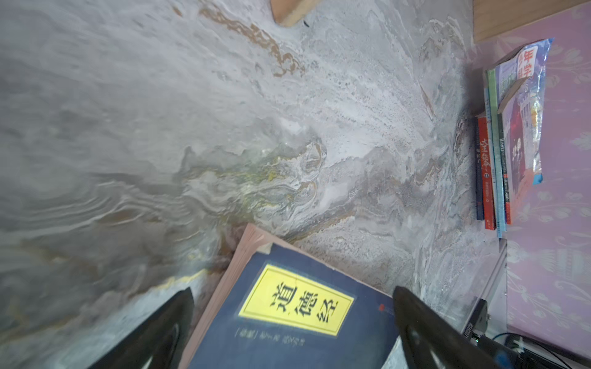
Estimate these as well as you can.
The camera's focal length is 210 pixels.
- How far to the side of the end effector does the book located at (487, 169) lie?
[A] 336 millimeters right [B] 336 millimeters left
- A
- Looking down the gripper's axis, how far ahead of the tips is the book located at (487, 169)?
[A] 265 millimeters [B] 644 millimeters [C] 413 millimeters
- A
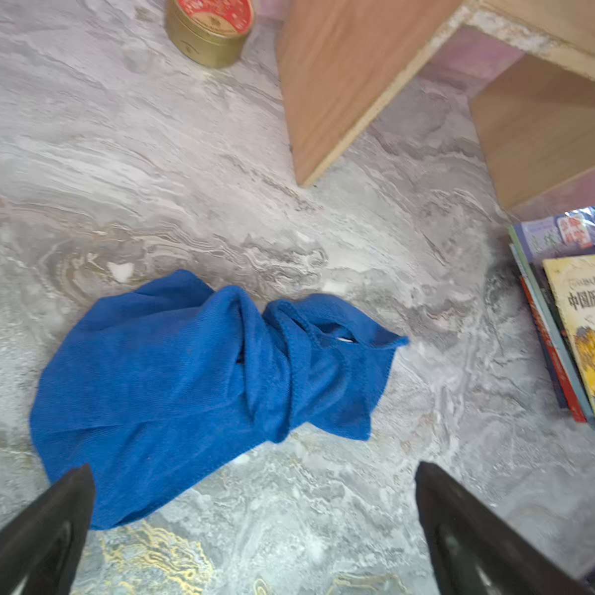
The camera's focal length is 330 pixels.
- How far to the side of the end effector does the cloth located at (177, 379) lie?
[A] 58 millimeters right [B] 58 millimeters left
- B
- Looking down the gripper's axis, how far ahead of the tips is the cloth?
[A] 68 millimeters [B] 134 millimeters
- B
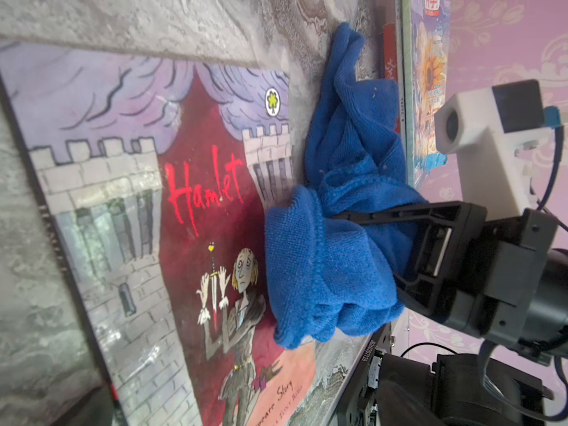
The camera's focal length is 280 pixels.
- How far to the side of the end effector does the cloth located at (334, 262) lie?
[A] 47 millimeters right [B] 47 millimeters left
- A
- Looking down the gripper's axis, how far ahead of the tips is the cloth?
[A] 64 millimeters [B] 14 millimeters [C] 38 millimeters [D] 23 millimeters
- A
